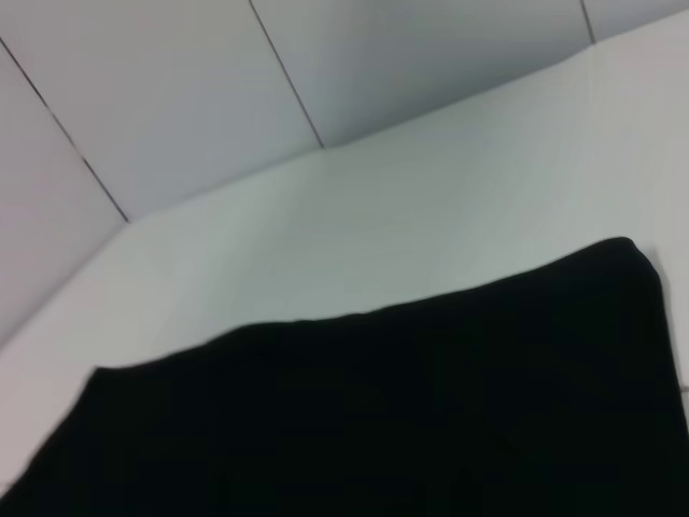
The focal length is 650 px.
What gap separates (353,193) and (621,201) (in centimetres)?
34.4

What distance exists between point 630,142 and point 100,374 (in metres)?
0.54

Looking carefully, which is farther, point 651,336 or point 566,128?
point 566,128

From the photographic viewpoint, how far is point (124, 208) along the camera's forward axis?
3.702 feet

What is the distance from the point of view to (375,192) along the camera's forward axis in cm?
73.5

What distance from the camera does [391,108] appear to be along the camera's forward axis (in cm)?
90.7

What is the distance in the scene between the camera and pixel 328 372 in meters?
0.47

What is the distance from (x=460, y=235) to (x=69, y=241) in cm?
72.1

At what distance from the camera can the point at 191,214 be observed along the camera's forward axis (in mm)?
1017

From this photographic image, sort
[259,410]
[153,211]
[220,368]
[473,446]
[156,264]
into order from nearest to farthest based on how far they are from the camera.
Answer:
1. [473,446]
2. [259,410]
3. [220,368]
4. [156,264]
5. [153,211]

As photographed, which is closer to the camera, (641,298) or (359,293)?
(641,298)

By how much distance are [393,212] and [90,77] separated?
59.8 centimetres

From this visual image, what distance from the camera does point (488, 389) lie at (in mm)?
378

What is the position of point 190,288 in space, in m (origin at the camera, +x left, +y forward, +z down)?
(0.186, 0.756, 0.033)

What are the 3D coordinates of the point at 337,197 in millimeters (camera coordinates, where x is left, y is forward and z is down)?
(16, 781, -75)

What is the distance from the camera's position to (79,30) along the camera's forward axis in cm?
95.9

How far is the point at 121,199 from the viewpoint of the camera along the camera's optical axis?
1.12m

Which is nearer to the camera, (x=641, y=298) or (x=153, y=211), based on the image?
(x=641, y=298)

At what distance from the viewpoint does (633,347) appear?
0.35m

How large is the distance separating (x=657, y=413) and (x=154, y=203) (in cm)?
94.3

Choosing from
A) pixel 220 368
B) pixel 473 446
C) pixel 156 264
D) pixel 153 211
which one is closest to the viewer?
pixel 473 446

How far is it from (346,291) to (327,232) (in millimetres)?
147

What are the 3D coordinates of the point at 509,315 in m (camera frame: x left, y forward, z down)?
(-0.103, 0.426, 0.036)
